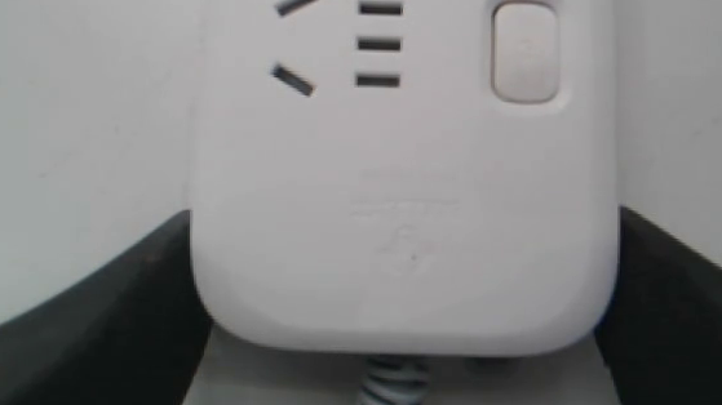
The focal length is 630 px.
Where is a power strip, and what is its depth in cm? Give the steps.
Location: (401, 165)
Endpoints: (211, 92), (614, 92)
Span in the image = 614 − 211 = 403 px
Real span ≈ 6.7 cm
Depth = focal length × real span / span in the image = 630 × 6.7 / 403 = 10.5 cm
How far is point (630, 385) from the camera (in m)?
0.09
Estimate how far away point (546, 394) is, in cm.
12.7
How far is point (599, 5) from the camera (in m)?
0.11
